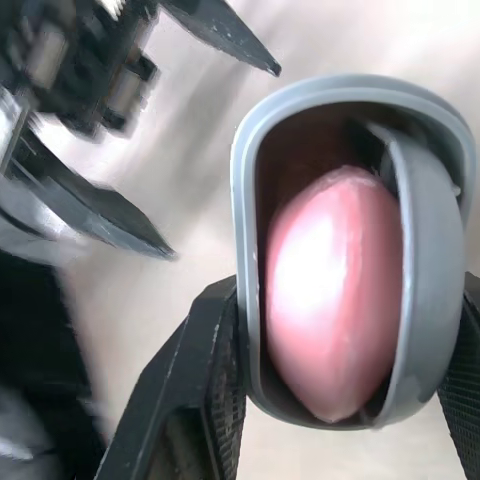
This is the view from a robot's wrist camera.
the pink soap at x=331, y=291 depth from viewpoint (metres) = 0.06
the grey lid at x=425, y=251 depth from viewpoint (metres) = 0.06
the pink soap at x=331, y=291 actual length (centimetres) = 4
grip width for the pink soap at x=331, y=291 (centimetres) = 2
